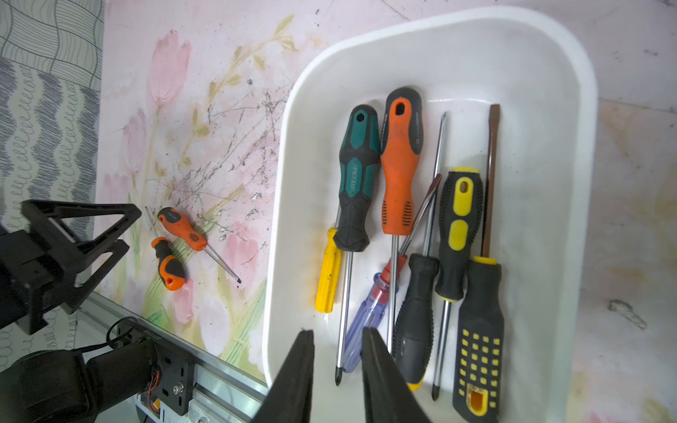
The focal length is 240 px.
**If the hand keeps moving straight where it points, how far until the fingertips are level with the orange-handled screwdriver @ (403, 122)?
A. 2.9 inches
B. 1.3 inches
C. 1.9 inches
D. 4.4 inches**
D

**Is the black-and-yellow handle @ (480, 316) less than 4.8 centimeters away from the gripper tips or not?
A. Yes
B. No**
B

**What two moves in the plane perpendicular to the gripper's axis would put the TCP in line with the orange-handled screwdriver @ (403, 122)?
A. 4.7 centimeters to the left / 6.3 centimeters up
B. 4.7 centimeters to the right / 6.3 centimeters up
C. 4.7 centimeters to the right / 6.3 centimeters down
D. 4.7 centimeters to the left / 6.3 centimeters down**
B

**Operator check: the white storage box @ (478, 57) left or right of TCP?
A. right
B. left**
A

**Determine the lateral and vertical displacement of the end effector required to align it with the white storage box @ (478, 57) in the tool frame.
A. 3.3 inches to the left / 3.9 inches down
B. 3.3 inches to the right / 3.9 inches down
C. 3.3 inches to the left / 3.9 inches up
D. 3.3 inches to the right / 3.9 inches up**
D

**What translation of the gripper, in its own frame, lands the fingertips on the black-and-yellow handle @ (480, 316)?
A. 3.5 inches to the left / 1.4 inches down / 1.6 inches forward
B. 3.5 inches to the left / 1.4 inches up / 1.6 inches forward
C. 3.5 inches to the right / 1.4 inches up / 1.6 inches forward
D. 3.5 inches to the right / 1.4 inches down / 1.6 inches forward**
D

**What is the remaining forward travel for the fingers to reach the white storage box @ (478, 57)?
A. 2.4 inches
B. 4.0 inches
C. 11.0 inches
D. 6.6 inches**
B

